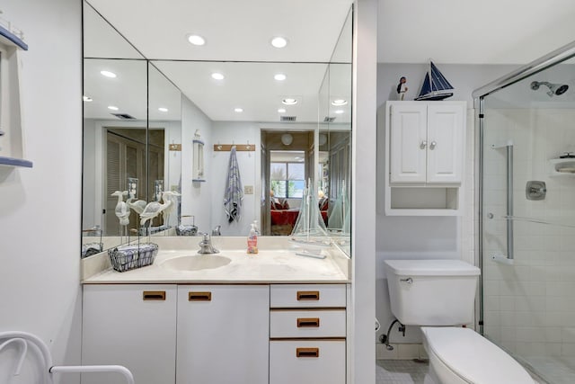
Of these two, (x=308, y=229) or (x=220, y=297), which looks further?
(x=308, y=229)

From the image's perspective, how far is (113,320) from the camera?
1.32 metres

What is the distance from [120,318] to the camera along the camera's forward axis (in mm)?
1323

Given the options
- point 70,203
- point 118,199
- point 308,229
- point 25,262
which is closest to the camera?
point 25,262

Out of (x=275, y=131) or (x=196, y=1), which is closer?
(x=196, y=1)

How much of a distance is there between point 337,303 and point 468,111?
1846 mm

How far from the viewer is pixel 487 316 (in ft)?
6.43

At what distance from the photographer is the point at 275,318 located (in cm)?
134

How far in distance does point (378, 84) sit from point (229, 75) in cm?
118

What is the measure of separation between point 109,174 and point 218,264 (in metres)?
0.91

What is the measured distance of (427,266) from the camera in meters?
1.79

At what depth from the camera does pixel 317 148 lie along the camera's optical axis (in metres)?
1.96

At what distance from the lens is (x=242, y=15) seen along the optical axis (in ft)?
4.48

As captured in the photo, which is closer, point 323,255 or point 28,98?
point 28,98

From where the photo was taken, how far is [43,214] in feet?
3.63

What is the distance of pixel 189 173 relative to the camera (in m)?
1.98

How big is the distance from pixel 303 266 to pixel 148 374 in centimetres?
99

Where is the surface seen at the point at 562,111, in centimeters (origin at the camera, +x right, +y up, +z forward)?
(175, 51, 159)

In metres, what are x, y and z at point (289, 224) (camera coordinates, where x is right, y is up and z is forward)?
(0.02, -0.26, 1.99)

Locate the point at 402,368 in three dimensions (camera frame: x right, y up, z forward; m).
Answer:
(0.87, -1.33, 1.90)

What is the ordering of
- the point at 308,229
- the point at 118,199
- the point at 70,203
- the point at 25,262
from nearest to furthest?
the point at 25,262, the point at 70,203, the point at 118,199, the point at 308,229

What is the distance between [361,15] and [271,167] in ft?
3.70

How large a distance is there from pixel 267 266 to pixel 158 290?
23.9 inches
